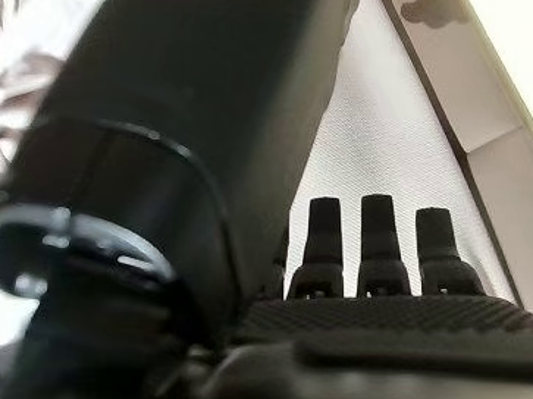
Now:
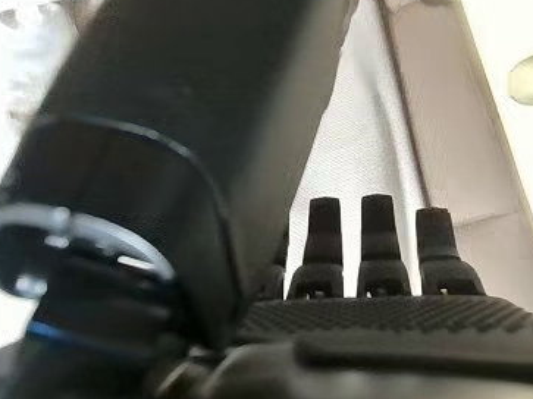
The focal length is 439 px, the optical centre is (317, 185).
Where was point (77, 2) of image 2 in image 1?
hidden
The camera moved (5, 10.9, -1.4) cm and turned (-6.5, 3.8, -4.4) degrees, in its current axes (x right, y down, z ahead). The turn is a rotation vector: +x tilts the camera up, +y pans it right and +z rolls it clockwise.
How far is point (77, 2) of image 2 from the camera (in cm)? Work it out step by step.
In image 1: hidden, so can't triangulate
Depth by eye ≈ 35.5 cm
